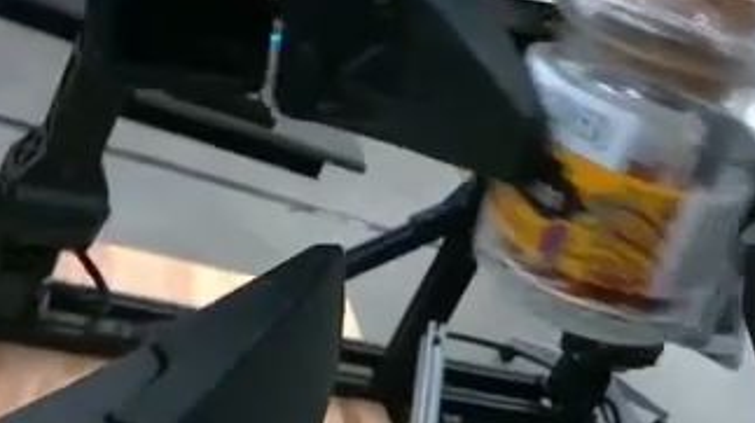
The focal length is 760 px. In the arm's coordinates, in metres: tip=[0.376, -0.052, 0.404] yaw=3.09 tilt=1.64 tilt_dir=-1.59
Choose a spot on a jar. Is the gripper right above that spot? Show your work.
Jar: pixel (648, 136)
Going straight down, the gripper lands at: (553, 274)
Gap right in the picture: about 0.003 m
Gap up in the picture: about 0.002 m
Picture right, in the arm's axes = (cos(yaw), sin(yaw)) = (cos(3.09), sin(3.09)) = (-0.999, 0.052)
Picture up, in the arm's axes = (-sin(yaw), cos(yaw)) = (-0.052, -0.999)
Move = gap right * picture right + gap up * picture up = 0.003 * (-0.999, 0.052) + 0.002 * (-0.052, -0.999) = (-0.003, -0.002) m
Goal = tip + move = (0.376, -0.052) + (-0.003, -0.002) = (0.373, -0.054) m
Length of the move = sqrt((-0.003)^2 + (-0.002)^2) = 0.004 m
Lined up (within 0.02 m)? 0.004 < 0.02, so yes
